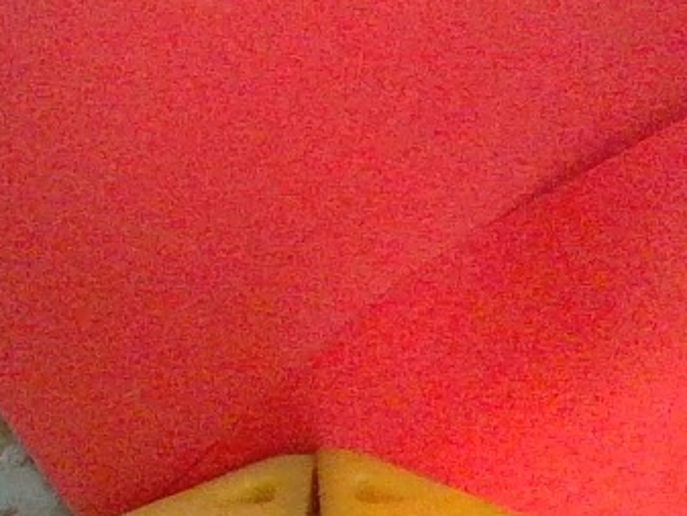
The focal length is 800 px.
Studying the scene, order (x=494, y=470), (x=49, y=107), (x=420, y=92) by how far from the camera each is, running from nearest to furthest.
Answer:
(x=49, y=107) → (x=420, y=92) → (x=494, y=470)

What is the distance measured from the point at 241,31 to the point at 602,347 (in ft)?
0.230

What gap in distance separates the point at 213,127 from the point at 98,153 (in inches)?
0.44

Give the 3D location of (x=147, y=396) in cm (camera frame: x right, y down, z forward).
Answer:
(-1.9, 1.4, 7.9)

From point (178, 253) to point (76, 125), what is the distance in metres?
0.016

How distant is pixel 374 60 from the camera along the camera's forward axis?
82 millimetres

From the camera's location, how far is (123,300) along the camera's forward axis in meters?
0.075

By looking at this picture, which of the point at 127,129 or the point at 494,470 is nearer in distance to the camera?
the point at 127,129

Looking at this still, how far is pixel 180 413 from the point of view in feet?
0.268

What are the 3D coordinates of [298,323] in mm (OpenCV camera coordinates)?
(-5, 7, 86)

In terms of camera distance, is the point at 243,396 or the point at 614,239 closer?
the point at 243,396

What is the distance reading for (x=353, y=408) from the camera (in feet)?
0.308

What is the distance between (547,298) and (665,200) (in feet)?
0.083

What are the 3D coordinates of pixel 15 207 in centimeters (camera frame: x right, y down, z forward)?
(-2.8, -0.4, 6.7)

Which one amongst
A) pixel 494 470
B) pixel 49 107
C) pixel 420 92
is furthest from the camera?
pixel 494 470

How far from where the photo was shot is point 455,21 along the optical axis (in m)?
0.087

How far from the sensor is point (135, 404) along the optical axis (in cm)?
7.9

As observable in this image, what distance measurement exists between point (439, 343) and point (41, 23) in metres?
0.058

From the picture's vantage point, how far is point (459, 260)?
0.316 ft

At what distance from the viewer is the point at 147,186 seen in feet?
0.240

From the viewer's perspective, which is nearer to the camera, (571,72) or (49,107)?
(49,107)

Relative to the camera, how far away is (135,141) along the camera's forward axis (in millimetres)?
71

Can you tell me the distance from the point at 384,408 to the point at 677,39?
0.063m
